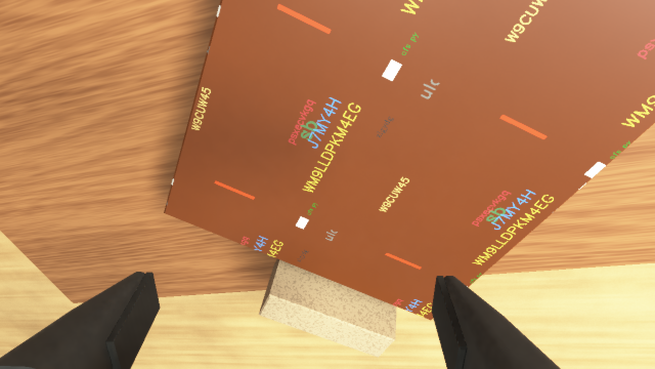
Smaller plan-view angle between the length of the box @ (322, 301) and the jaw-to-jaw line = 21 deg
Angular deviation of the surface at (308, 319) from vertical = 90 deg
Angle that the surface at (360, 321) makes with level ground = 89 deg
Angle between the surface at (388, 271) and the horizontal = 0 deg
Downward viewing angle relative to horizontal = 49 deg
